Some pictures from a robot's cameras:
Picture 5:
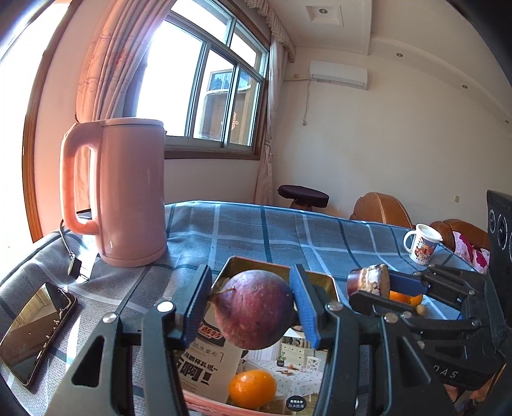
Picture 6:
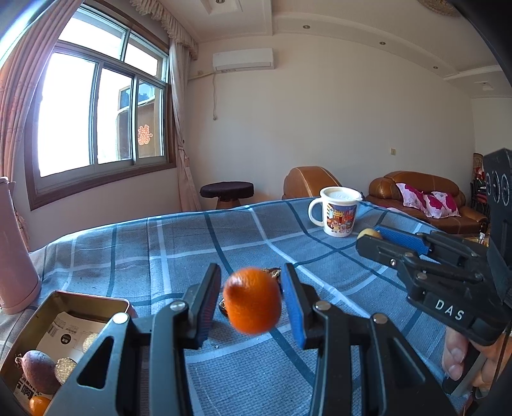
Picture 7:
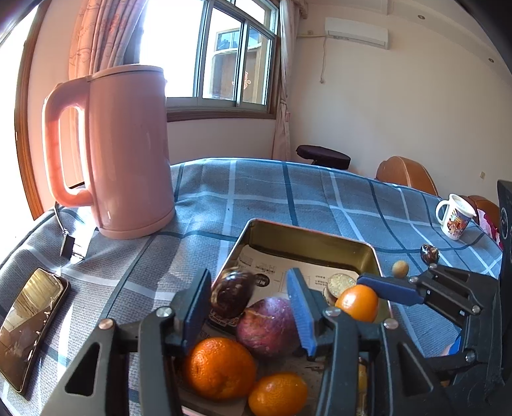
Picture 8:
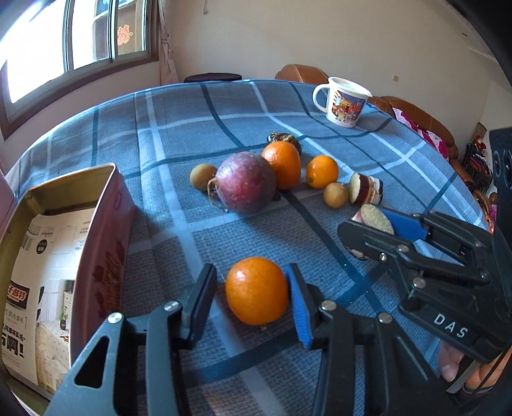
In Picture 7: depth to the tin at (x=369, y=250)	0.20m
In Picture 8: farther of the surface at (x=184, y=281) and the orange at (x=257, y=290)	The surface at (x=184, y=281)
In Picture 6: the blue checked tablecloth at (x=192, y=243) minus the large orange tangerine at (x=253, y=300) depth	0.26m
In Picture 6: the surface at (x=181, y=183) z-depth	2.30m
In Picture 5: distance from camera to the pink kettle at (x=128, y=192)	0.24m
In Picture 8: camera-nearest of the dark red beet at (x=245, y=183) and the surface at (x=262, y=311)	The surface at (x=262, y=311)
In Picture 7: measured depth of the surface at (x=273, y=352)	0.11m
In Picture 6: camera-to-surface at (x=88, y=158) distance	1.01m
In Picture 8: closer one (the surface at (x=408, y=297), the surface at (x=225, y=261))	The surface at (x=408, y=297)
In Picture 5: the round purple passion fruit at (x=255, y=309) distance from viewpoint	0.09m
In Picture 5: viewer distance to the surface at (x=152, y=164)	0.27m
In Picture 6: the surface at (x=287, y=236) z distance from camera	0.43m
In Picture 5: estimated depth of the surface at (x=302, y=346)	0.18m
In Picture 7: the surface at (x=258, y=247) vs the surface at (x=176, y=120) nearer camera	The surface at (x=258, y=247)
